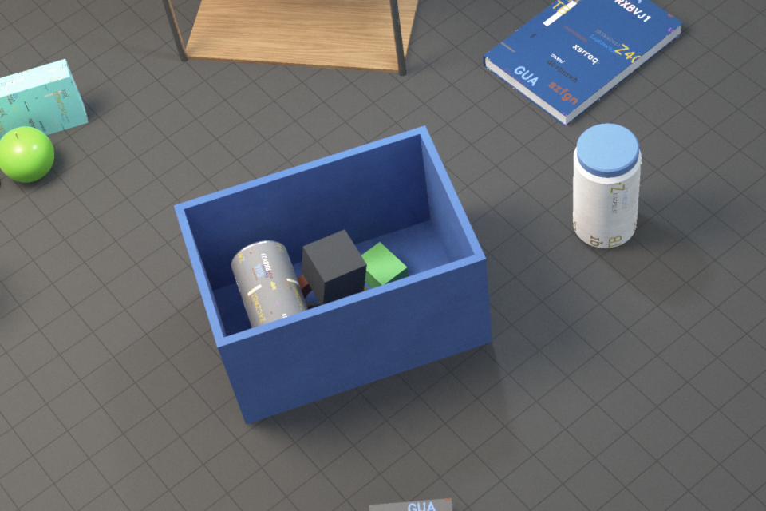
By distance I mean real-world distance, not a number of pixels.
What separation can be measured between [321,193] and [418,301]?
0.652 ft

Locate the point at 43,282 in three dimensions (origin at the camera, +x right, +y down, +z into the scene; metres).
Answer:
(-0.421, 0.033, 1.822)

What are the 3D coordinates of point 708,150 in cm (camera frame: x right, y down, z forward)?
(40.6, -13.1, 183.7)

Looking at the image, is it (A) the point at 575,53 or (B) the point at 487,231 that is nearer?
(B) the point at 487,231

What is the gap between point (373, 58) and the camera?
1.972 meters

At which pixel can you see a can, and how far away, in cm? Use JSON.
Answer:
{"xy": [267, 283], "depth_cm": 163.5}

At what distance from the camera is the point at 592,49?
1924 millimetres

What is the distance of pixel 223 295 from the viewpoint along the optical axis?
5.841ft

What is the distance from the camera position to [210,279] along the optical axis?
1.766m

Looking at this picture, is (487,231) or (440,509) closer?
(440,509)

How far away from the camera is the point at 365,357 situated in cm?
164.8

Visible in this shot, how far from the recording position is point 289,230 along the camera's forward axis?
5.711 feet

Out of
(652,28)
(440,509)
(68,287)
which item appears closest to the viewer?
(440,509)

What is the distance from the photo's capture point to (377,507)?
5.163ft

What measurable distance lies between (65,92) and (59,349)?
35.6 centimetres

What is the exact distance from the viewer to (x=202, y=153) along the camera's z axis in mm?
1915

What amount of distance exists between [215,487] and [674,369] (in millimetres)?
534
